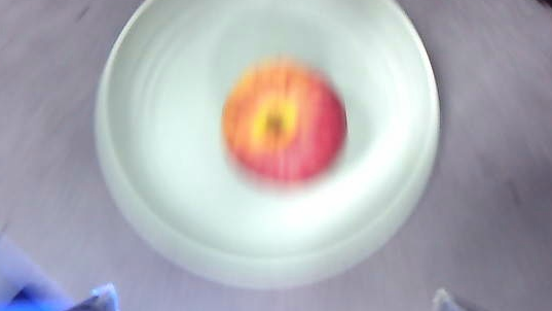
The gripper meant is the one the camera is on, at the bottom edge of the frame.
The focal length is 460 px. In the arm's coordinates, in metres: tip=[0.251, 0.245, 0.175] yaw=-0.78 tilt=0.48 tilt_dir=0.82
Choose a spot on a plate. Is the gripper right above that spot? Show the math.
Plate: at (240, 231)
Spot straight below the gripper: (279, 282)
Gap right in the image ≈ -0.026 m
Gap up in the image ≈ 0.032 m
Image right, in the arm's axes = (cos(yaw), sin(yaw)) = (cos(-0.78), sin(-0.78)) = (0.711, -0.703)
Image up, in the arm's axes = (-sin(yaw), cos(yaw)) = (0.703, 0.711)
Move = gap right × image right + gap up × image up = -0.026 × (0.711, -0.703) + 0.032 × (0.703, 0.711) = (0.004, 0.041) m
Target = tip + move = (0.251, 0.245) + (0.004, 0.041) = (0.255, 0.286) m
Distance to move = √(0.004² + 0.041²) = 0.041 m
Lined up (within 0.02 m)? 0.041 ≥ 0.02, so no
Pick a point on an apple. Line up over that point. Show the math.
Apple: at (283, 111)
Spot straight below the gripper: (279, 282)
Gap right in the image ≈ 0.001 m
Gap up in the image ≈ 0.087 m
Image right, in the arm's axes = (cos(yaw), sin(yaw)) = (cos(-0.78), sin(-0.78)) = (0.711, -0.703)
Image up, in the arm's axes = (-sin(yaw), cos(yaw)) = (0.703, 0.711)
Move = gap right × image right + gap up × image up = 0.001 × (0.711, -0.703) + 0.087 × (0.703, 0.711) = (0.062, 0.061) m
Target = tip + move = (0.251, 0.245) + (0.062, 0.061) = (0.313, 0.306) m
Distance to move = √(0.062² + 0.061²) = 0.087 m
Already lined up (within 0.02 m)? 0.087 ≥ 0.02, so no
